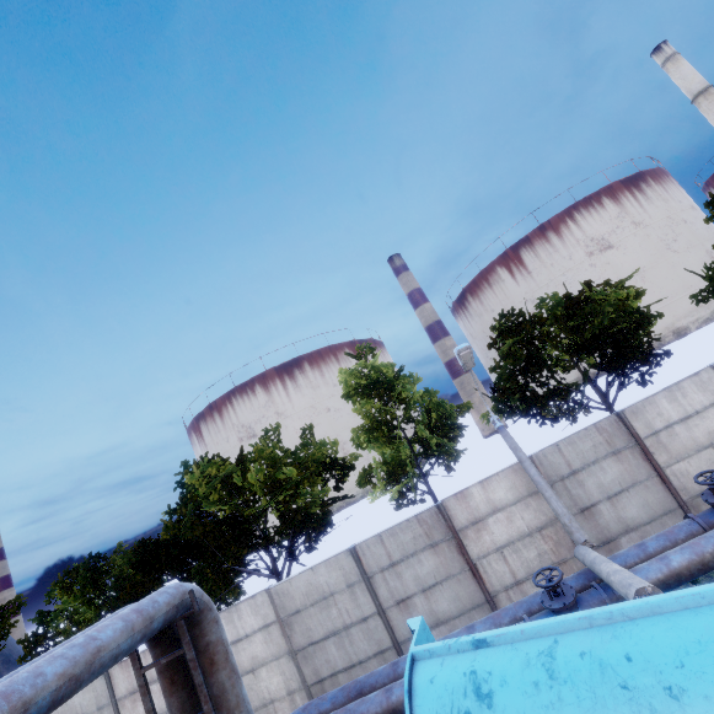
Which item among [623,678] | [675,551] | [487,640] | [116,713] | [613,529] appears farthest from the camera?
[116,713]

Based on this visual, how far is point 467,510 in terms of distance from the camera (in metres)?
11.5

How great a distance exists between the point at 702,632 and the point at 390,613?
8800mm

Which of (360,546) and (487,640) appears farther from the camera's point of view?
(360,546)

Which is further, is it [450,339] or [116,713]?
[450,339]

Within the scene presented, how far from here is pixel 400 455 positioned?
19.6 metres

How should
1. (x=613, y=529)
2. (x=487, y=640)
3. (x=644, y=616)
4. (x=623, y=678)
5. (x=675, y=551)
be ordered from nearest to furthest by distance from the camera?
(x=623, y=678) → (x=644, y=616) → (x=487, y=640) → (x=675, y=551) → (x=613, y=529)

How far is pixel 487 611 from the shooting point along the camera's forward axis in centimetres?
1090

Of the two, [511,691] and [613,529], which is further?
[613,529]

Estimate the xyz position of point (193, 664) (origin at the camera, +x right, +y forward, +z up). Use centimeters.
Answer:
(-280, 668, -526)

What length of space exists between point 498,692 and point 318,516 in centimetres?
1098

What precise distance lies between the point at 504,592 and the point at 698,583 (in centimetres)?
439

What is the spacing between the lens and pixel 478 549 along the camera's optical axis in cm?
1126

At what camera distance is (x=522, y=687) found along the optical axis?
478 centimetres

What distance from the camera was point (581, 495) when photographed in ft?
36.5

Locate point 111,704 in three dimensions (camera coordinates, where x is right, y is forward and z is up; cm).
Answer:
(-753, 1194, -1065)

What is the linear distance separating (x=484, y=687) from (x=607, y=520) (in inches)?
310

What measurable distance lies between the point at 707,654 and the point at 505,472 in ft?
25.1

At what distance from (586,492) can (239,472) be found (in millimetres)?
11401

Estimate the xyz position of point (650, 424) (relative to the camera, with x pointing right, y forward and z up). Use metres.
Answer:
(8.29, 11.19, -1.93)

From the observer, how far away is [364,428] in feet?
58.5

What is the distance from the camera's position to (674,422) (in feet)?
36.5

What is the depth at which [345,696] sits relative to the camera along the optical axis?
9236mm
